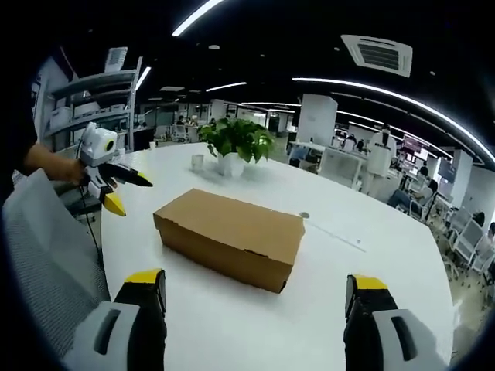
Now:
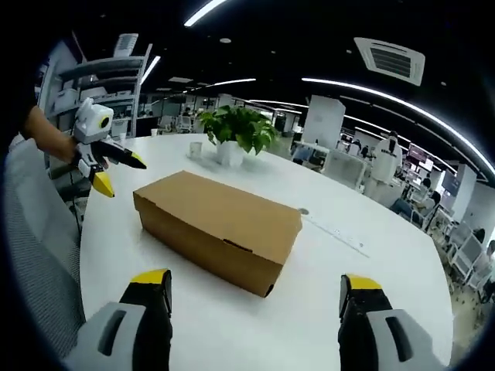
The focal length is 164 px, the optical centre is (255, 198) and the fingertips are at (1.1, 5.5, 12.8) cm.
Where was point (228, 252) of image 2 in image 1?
[245, 258]
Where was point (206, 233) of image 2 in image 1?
[226, 245]
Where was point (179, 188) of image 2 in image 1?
[193, 207]
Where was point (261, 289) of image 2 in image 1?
[276, 286]
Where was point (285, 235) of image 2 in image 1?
[292, 240]
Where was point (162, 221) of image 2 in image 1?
[182, 237]
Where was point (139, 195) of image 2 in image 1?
[160, 216]
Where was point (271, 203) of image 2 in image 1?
[276, 213]
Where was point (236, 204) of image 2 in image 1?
[247, 218]
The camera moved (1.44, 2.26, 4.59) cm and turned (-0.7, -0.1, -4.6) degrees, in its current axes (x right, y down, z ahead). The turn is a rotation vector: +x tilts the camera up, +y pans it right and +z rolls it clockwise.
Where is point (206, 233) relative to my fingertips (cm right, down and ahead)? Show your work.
Match in image 1: (226, 245)
Lens distortion: too large to triangulate
Depth ≈ 20.8 cm
Right of the camera ≈ -6.6 cm
Down from the camera ≈ 4.7 cm
From the fingertips = (right, down, depth) - fingertips = (-6.6, 4.7, 20.8) - (1.1, 5.5, 12.8) = (-7.7, -0.8, 8.0) cm
Is that point where the fingertips would close? no
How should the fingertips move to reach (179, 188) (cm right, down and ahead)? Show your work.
Match in image 1: (193, 207)
Lens distortion: too large to triangulate
Depth ≈ 29.4 cm
Right of the camera ≈ -14.9 cm
Down from the camera ≈ -1.8 cm
From the fingertips = (right, down, depth) - fingertips = (-14.9, -1.8, 29.4) - (1.1, 5.5, 12.8) = (-16.0, -7.3, 16.6) cm
Is that point where the fingertips would close? no
